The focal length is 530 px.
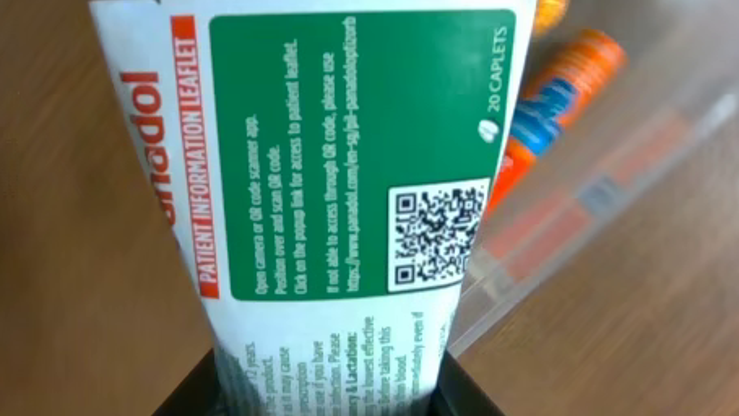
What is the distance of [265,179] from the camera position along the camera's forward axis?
2.28 inches

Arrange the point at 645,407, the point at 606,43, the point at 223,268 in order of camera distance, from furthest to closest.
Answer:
the point at 645,407 → the point at 606,43 → the point at 223,268

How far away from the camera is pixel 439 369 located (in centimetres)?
8.0

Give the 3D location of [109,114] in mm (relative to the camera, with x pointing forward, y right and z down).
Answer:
(311, -160, -57)

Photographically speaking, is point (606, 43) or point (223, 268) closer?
point (223, 268)

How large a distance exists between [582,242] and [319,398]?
282 mm

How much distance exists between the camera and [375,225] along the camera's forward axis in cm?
6.2

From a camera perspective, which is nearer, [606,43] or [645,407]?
[606,43]

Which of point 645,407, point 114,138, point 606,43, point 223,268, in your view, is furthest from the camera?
point 645,407

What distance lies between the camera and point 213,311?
0.215 feet

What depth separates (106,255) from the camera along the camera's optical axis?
12.75 inches

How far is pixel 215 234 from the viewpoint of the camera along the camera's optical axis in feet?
0.20

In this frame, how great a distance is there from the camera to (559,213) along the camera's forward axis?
0.32m

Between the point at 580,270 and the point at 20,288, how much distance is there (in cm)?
35.1

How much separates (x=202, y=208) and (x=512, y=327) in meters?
0.30

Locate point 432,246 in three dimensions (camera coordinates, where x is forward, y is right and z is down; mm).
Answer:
(64, 7, 5)

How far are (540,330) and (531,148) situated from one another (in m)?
0.12

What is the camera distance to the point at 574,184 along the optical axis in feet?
1.04

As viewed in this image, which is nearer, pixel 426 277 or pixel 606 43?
pixel 426 277

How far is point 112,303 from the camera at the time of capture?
328mm

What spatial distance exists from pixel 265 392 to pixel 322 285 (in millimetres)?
19

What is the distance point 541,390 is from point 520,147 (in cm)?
15.6

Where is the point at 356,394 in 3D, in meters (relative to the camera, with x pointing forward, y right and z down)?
(0.073, -0.002, 0.025)
